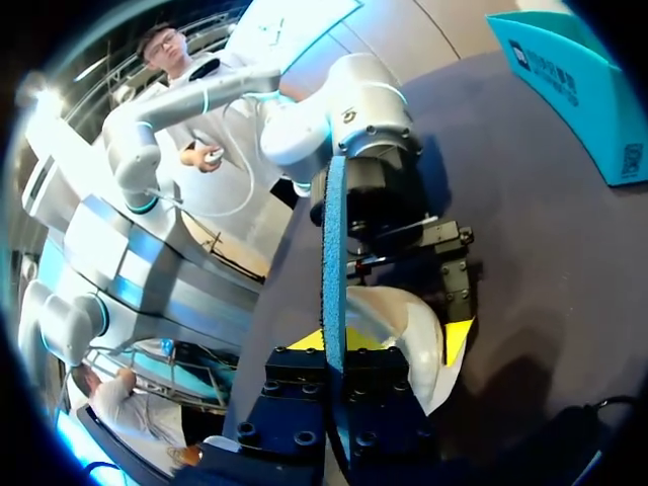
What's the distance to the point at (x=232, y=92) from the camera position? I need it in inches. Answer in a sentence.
The depth of the point at (x=232, y=92) is 15.1 inches.

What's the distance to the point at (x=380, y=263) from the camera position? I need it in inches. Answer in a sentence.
The depth of the point at (x=380, y=263) is 7.6 inches.

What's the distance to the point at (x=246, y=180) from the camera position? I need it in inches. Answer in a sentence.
The depth of the point at (x=246, y=180) is 87.3 inches.

